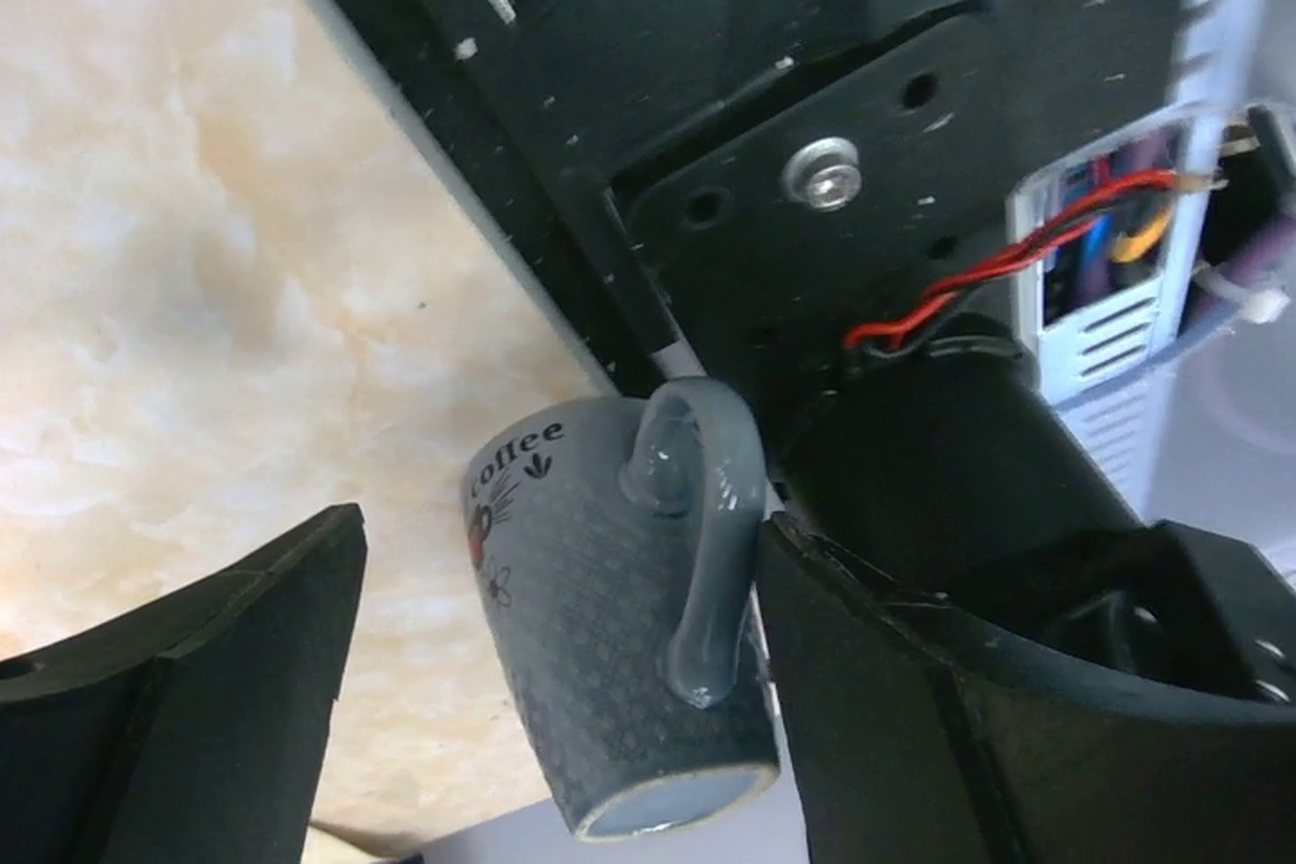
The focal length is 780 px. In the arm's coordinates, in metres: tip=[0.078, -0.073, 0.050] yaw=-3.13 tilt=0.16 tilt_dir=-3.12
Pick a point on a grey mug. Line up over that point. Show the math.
Grey mug: pixel (611, 490)
Going straight down, the gripper lands at: (521, 362)
Error right in the image ≈ 0.015 m
Error up in the image ≈ -0.007 m
Image right, in the arm's axes = (cos(yaw), sin(yaw)) = (cos(-3.13), sin(-3.13)) = (-1.000, -0.012)
Image up, in the arm's axes = (-sin(yaw), cos(yaw)) = (0.012, -1.000)
Move = error right * image right + error up * image up = 0.015 * (-1.000, -0.012) + (-0.007) * (0.012, -1.000) = (-0.015, 0.007) m
Goal = tip + move = (0.078, -0.073) + (-0.015, 0.007) = (0.063, -0.066) m
Distance to move = sqrt((-0.015)^2 + 0.007^2) = 0.017 m
Lined up before the move (within 0.02 m)? 0.017 < 0.02, so yes
